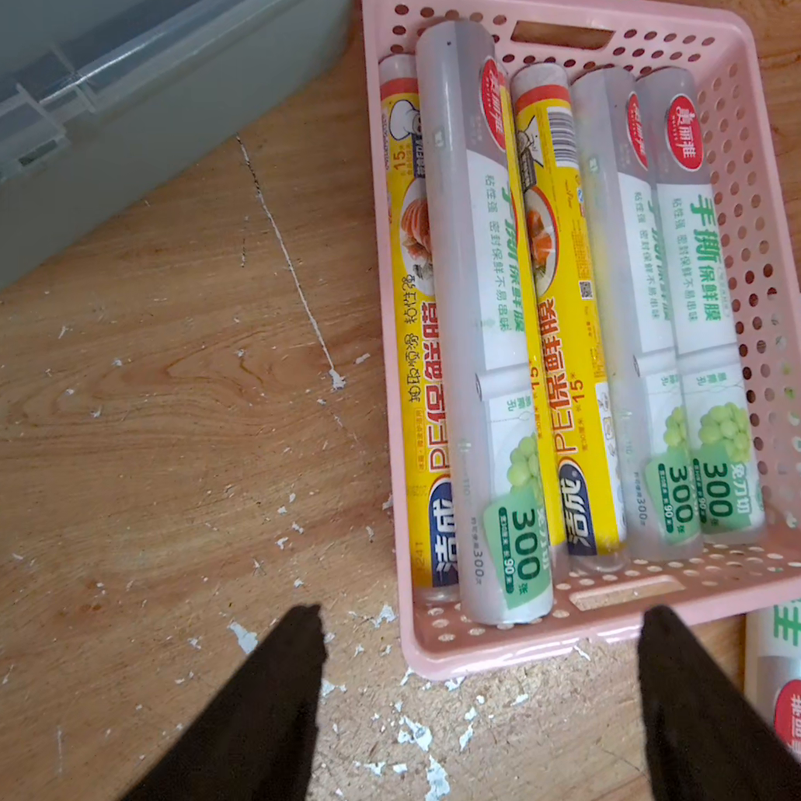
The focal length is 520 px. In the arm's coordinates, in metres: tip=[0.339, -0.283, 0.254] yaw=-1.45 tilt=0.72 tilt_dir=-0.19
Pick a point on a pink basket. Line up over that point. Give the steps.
Pink basket: pixel (742, 576)
Spot straight below the gripper: (370, 507)
Error right in the image ≈ 0.200 m
Error up in the image ≈ -0.032 m
Image right, in the arm's axes = (cos(yaw), sin(yaw)) = (cos(-1.45), sin(-1.45)) = (0.121, -0.993)
Image up, in the arm's axes = (-sin(yaw), cos(yaw)) = (0.993, 0.121)
Move = error right · image right + error up · image up = 0.200 · (0.121, -0.993) + (-0.032) · (0.993, 0.121) = (-0.008, -0.202) m
Target = tip + move = (0.339, -0.283) + (-0.008, -0.202) = (0.331, -0.485) m
Distance to move = √((-0.008)² + (-0.202)²) = 0.202 m
Lined up before the move (within 0.02 m)? 0.202 ≥ 0.02, so no
